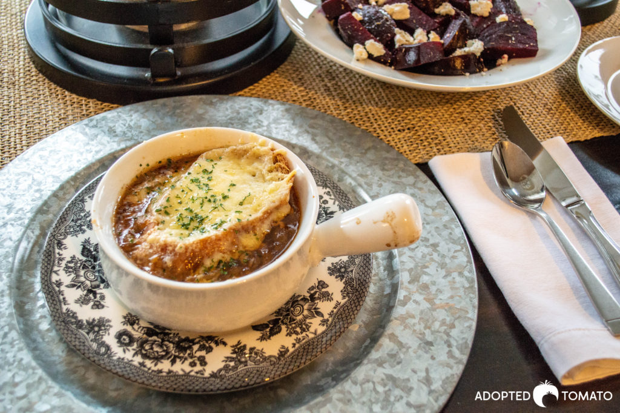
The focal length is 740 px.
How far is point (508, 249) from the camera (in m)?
0.488
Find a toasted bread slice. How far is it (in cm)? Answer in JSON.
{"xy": [214, 211], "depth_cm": 41.0}
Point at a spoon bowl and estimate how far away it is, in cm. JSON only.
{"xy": [517, 176], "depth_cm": 53.4}
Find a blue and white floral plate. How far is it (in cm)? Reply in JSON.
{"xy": [184, 349], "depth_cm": 39.9}
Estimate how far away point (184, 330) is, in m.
0.400
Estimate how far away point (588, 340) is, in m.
0.428
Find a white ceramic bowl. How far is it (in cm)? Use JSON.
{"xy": [257, 284], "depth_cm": 38.2}
